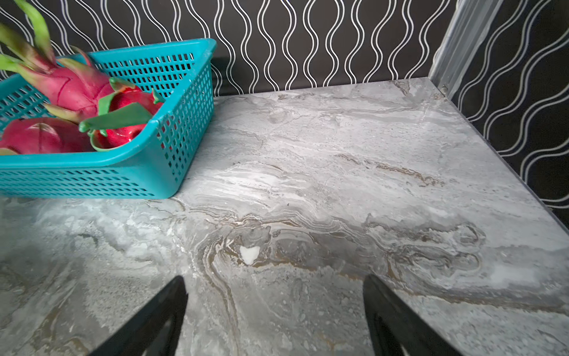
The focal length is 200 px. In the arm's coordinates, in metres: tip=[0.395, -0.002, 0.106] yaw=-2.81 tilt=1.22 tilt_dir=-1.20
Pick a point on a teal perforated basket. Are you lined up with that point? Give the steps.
Teal perforated basket: at (143, 169)
Going straight down, the gripper lands at: (290, 326)
Offset right in the image ≈ -0.142 m
Offset up in the image ≈ 0.115 m
Image right, in the arm's axes = (cos(yaw), sin(yaw)) = (cos(-2.81), sin(-2.81)) = (-0.946, -0.326)
Image up, in the arm's axes = (-sin(yaw), cos(yaw)) = (0.326, -0.946)
Move = offset right * image right + offset up * image up = -0.142 * (-0.946, -0.326) + 0.115 * (0.326, -0.946) = (0.172, -0.062) m
Goal = tip + move = (0.395, -0.002) + (0.172, -0.062) = (0.567, -0.064) m
Length of the move = sqrt(0.172^2 + (-0.062)^2) = 0.183 m
Lined up (within 0.02 m)? 0.183 >= 0.02, so no
